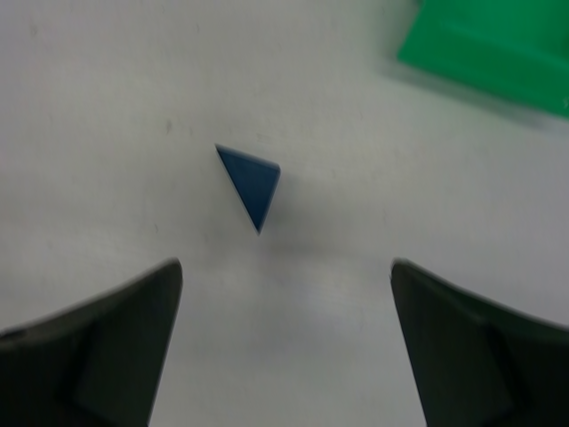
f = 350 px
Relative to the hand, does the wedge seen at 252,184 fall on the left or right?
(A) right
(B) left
(B)
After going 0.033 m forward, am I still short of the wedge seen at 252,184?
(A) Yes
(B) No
(A)
